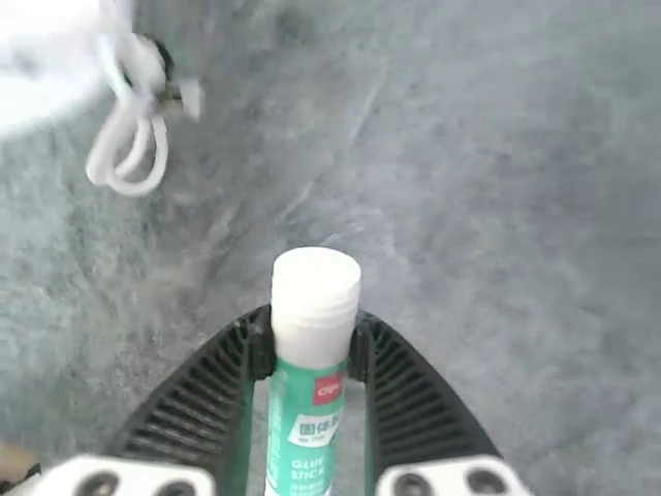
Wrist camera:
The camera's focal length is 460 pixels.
Tell me which of point x=530, y=53 and the glue stick at pixel x=315, y=280 is more distant from the lens.

It's point x=530, y=53.

Which is the closer of the two, point x=431, y=422 or point x=535, y=267?

Point x=431, y=422 is closer.

Depth to point x=530, y=266, please.

It's about 10.4 inches away.

Estimate how far from the lens point x=260, y=319 is.

About 5.0 inches.

is point x=623, y=162 further away than 7 inches from cam
Return a boolean.

True

Please determine how far apart the glue stick at pixel x=315, y=280 and point x=260, y=319 are.

About 0.8 inches, straight-line.

Distance, point x=513, y=86 to point x=623, y=162?

Around 2.9 inches.

Is point x=513, y=86 at less than 14 inches from the camera? Return a boolean.

True

